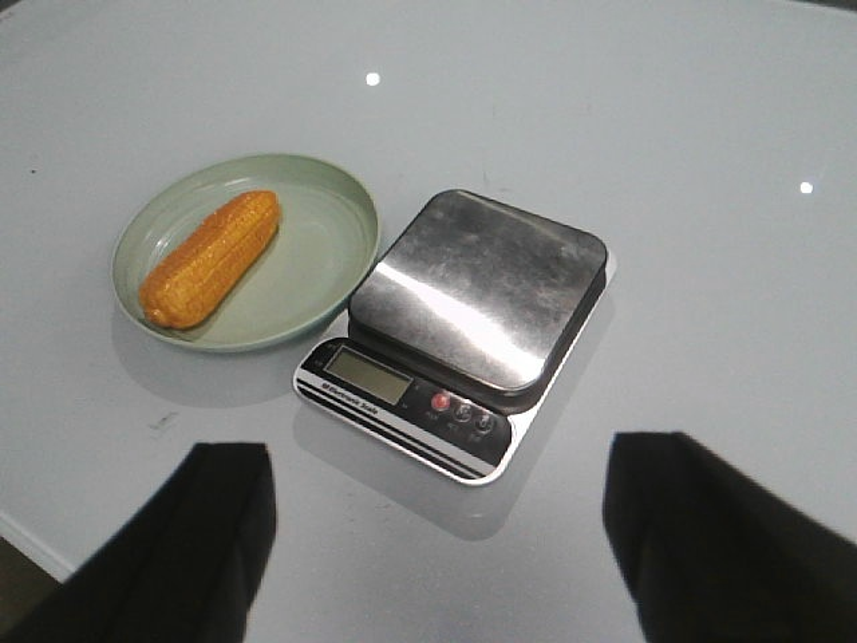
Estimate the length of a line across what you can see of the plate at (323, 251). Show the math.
Physical span ≈ 19.2 cm
Edges: (117, 297), (373, 211)
Apparent span = √((373 − 117)² + (297 − 211)²) = 270 px
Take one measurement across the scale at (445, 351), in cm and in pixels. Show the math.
Physical span ≈ 14.0 cm
Edges: (368, 274), (556, 376)
Apparent span = √((556 − 368)² + (376 − 274)²) = 214 px
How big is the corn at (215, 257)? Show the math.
Physical span ≈ 13.1 cm
Edges: (151, 322), (276, 197)
Apparent span = √((276 − 151)² + (322 − 197)²) = 177 px
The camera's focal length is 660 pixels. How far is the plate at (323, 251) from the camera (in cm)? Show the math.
Distance = focal length × physical span / apparent span = 660 × 19.2 / 270 = 46.9 cm
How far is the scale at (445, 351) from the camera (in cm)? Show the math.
Distance = focal length × physical span / apparent span = 660 × 14.0 / 214 = 43.2 cm
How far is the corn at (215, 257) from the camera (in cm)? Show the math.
Distance = focal length × physical span / apparent span = 660 × 13.1 / 177 = 48.8 cm
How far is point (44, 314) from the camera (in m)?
0.495
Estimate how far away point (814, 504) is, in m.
0.366
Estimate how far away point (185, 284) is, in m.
0.444
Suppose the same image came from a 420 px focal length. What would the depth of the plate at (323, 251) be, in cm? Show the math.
Distance = focal length × physical span / apparent span = 420 × 19.2 / 270 = 29.9 cm
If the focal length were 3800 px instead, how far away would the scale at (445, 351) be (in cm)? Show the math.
Distance = focal length × physical span / apparent span = 3800 × 14.0 / 214 = 248.6 cm
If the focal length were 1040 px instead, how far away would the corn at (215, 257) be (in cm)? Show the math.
Distance = focal length × physical span / apparent span = 1040 × 13.1 / 177 = 77.0 cm
